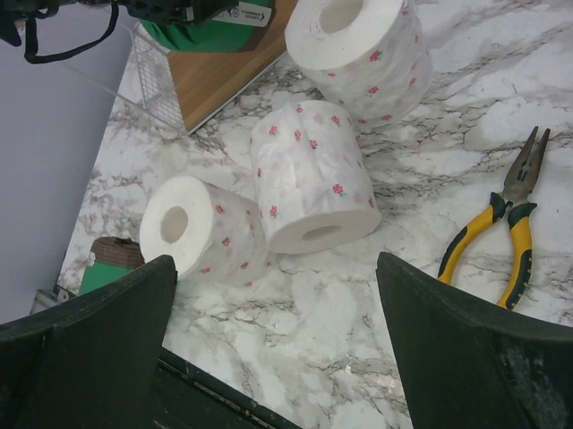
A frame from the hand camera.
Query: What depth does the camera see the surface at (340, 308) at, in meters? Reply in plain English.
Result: Along the camera's viewing axis, the surface at (340, 308) is 0.362 m out.
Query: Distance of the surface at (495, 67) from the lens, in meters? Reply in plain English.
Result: From the lens, the surface at (495, 67) is about 0.333 m away.
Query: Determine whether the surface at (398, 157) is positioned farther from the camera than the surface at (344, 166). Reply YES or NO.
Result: YES
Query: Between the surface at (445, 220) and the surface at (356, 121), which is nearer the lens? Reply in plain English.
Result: Between the surface at (356, 121) and the surface at (445, 220), the one closer to the camera is the surface at (445, 220).
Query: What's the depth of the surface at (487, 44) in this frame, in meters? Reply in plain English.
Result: The surface at (487, 44) is at a depth of 0.342 m.
